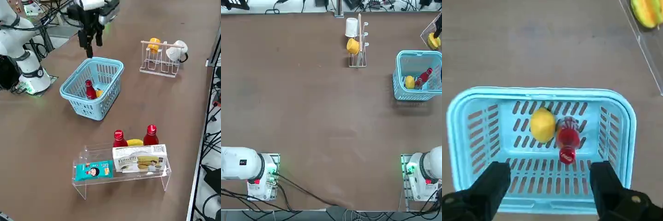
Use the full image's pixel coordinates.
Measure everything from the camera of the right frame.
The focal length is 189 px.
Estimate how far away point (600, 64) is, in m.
0.473
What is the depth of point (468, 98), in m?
0.313
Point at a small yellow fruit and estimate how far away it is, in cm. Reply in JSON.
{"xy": [543, 125], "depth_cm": 44.5}
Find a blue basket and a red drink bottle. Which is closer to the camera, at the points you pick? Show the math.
Blue basket: pixel (538, 90), depth ≈ 30.9 cm
Red drink bottle: pixel (567, 136), depth ≈ 37.9 cm
Comparison: 30.9 < 37.9
Answer: blue basket
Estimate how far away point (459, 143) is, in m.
0.331
